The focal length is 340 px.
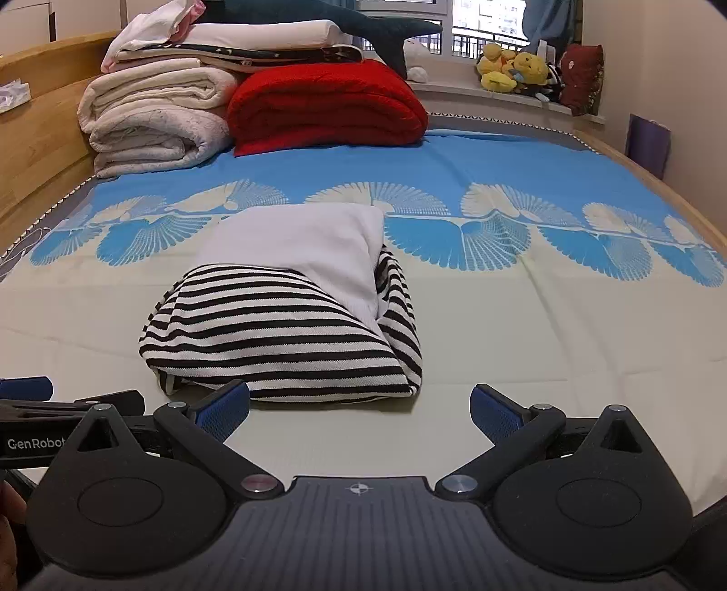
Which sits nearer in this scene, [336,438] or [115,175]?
[336,438]

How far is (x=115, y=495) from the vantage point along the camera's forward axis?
1.68 inches

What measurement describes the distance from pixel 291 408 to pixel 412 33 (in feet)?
3.50

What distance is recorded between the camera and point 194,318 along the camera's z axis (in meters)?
0.29

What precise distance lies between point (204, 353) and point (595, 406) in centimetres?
38.5

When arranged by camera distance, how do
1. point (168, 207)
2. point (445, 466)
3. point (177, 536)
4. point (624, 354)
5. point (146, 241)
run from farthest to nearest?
point (168, 207)
point (146, 241)
point (624, 354)
point (445, 466)
point (177, 536)

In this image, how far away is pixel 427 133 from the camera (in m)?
1.00

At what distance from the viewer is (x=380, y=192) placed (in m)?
0.65

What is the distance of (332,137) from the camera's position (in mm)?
882

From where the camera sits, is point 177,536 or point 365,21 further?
point 365,21

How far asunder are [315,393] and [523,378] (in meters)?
0.21

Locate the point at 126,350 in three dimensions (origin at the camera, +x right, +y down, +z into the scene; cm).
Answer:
(-28.9, 5.7, 34.4)

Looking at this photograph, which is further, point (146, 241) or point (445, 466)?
point (146, 241)

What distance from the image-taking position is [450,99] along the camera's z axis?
46.94 inches

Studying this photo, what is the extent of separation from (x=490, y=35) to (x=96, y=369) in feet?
7.96

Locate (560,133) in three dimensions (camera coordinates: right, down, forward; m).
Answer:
(0.872, -0.747, 1.156)

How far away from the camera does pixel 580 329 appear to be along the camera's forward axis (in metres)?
0.35

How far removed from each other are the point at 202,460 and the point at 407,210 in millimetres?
574

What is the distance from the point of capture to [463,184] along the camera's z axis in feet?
2.23

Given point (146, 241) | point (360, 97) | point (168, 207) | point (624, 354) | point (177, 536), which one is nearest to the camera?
point (177, 536)

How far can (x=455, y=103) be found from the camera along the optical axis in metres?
1.20

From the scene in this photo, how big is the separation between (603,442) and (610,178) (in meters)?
1.09

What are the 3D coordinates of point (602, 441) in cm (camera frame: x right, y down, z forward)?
(6.0, 3.4, 6.3)
